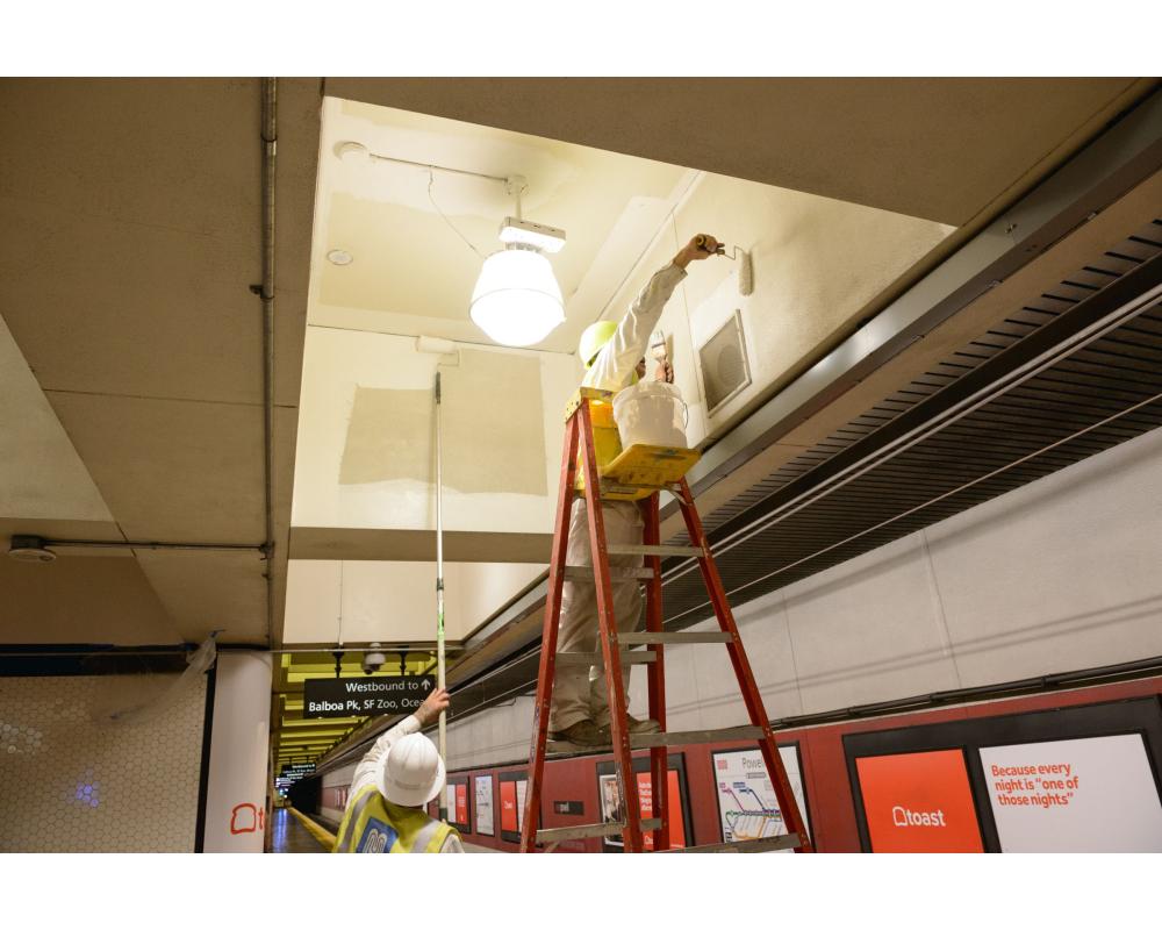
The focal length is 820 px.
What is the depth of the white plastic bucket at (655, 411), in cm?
279.3
